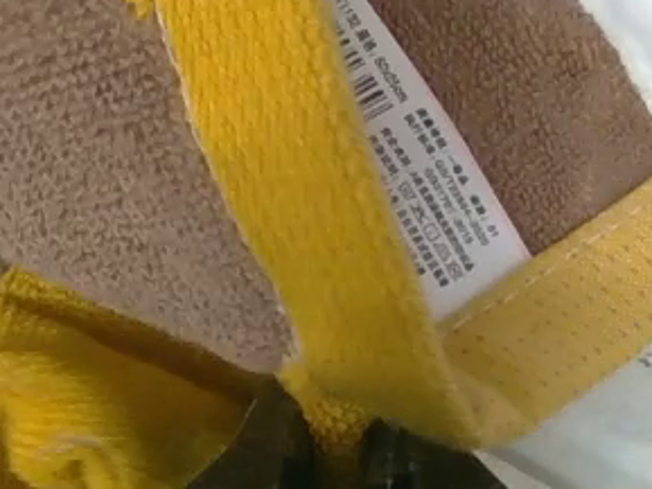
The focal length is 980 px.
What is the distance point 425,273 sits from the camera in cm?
12.0

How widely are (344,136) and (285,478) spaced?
0.034m

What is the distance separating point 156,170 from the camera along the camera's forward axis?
10.3cm

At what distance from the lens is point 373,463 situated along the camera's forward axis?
0.103 m

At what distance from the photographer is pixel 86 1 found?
10.2 centimetres

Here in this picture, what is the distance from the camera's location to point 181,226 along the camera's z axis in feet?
0.342

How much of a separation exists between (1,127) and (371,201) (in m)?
0.040

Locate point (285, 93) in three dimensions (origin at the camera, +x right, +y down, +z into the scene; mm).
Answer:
(-4, -14, 95)

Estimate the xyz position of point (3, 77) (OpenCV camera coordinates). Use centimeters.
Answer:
(-3.3, -1.7, 10.4)

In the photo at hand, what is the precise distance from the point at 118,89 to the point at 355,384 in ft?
0.131

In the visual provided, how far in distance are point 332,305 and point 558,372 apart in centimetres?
4.1

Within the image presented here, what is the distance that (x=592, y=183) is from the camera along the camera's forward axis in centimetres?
13.1

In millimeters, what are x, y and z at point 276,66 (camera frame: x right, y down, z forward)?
(-5, -17, 94)

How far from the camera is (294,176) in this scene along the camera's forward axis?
9.7 centimetres

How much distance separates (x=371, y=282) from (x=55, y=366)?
4.9 cm

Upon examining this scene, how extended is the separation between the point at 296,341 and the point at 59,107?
0.114 feet

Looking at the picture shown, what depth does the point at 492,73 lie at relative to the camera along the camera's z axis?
5.03 inches

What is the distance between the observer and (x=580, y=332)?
12.9cm
